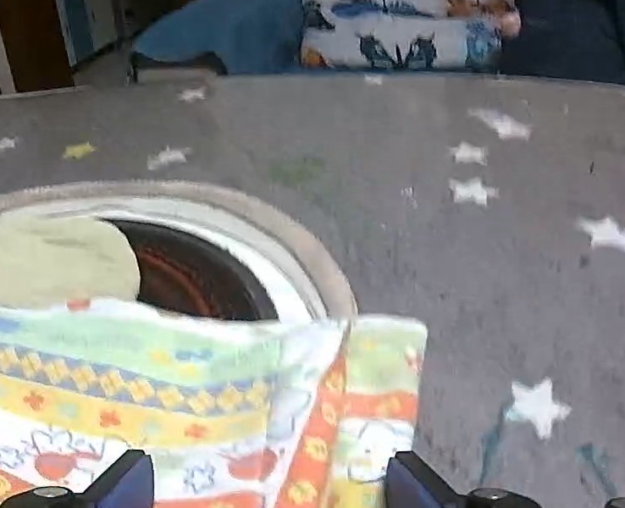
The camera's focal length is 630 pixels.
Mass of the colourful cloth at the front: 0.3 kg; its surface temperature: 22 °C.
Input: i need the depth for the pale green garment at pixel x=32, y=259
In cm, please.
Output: 26.0
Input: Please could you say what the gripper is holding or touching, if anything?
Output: Nothing clearly gripped; a cloth lies between the fingers.
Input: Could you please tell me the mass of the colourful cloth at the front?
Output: It is 0.3 kg.
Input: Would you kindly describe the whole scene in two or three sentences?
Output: A grey surface with scattered printed shapes holds a round container with a pale rim and a dark interior. A pale green cloth and a colourful patterned cloth lie over its near side. Blue and patterned fabrics are visible in the background.
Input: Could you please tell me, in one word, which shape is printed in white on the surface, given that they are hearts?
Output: Stars
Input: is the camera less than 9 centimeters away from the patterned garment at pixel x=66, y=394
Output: no
